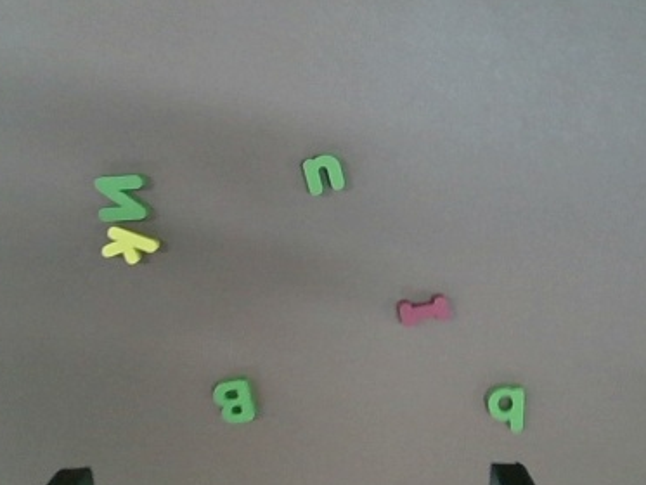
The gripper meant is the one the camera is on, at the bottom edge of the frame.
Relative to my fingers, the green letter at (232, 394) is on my left.
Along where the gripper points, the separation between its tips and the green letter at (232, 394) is 11.7 in.
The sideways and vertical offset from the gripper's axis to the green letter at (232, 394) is 2.4 in to the left and 3.5 in down.
